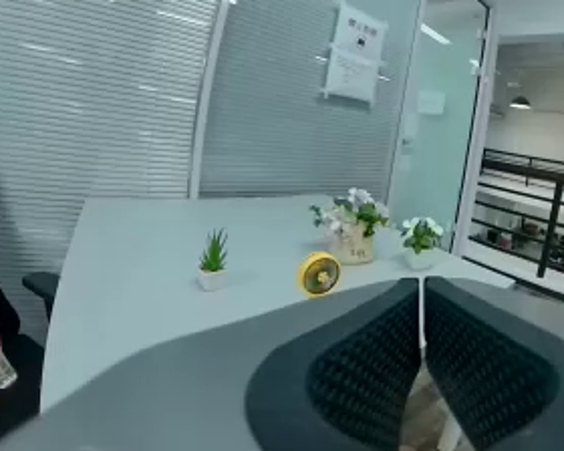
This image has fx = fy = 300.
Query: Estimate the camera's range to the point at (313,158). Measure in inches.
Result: 57.6
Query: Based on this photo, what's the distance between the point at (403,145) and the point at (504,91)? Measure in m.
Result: 3.480
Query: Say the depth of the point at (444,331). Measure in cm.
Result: 9.5
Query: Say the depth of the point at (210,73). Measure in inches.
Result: 44.2
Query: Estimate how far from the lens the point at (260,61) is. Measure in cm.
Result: 119.0
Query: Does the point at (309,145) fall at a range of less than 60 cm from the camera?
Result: No.
